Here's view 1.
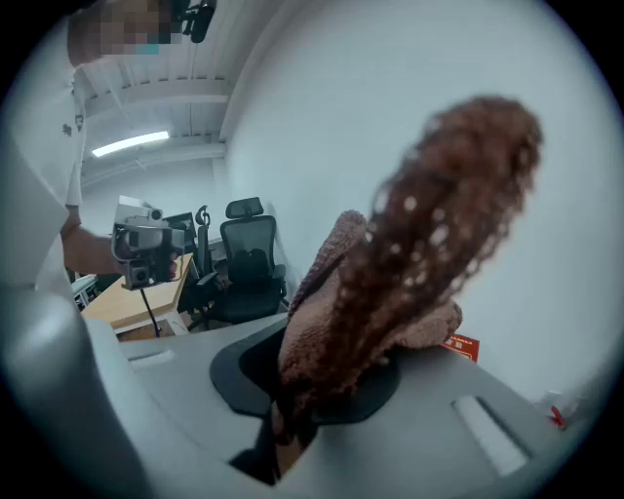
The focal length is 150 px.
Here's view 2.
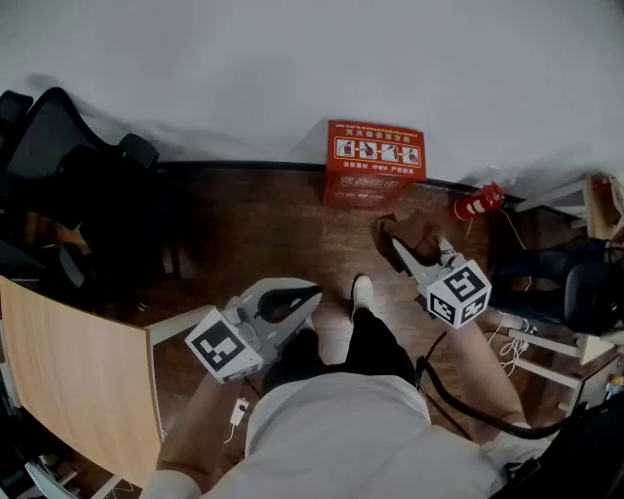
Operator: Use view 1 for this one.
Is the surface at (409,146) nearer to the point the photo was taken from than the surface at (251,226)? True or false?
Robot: true
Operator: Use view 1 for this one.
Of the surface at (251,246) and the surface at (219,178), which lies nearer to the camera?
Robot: the surface at (251,246)
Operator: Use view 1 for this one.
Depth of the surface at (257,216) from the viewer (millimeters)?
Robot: 1146 millimeters
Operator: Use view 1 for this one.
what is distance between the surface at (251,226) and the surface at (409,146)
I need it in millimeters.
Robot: 1125 millimeters
